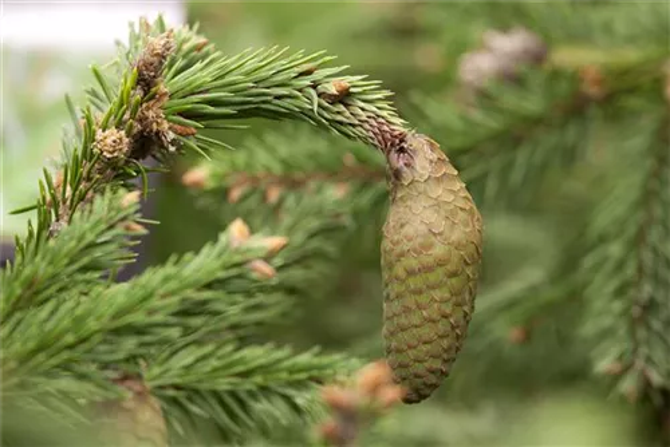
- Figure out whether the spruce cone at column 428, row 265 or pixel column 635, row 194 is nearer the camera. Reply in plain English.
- In the depth comparison of pixel column 635, row 194 and the spruce cone at column 428, row 265, the closer one is the spruce cone at column 428, row 265.
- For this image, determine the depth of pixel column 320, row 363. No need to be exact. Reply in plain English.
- Looking through the camera, pixel column 320, row 363 is about 64 cm away.
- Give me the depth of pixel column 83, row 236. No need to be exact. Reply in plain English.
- Pixel column 83, row 236 has a depth from the camera of 57 cm.
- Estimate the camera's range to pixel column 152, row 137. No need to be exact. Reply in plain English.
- The range from the camera to pixel column 152, row 137 is 58 cm.
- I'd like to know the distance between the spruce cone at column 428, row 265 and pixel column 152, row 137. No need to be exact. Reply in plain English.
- The direct distance between the spruce cone at column 428, row 265 and pixel column 152, row 137 works out to 12 cm.
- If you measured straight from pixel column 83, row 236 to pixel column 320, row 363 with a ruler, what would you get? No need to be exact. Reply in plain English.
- Measured in 3D, the distance from pixel column 83, row 236 to pixel column 320, row 363 is 12 cm.
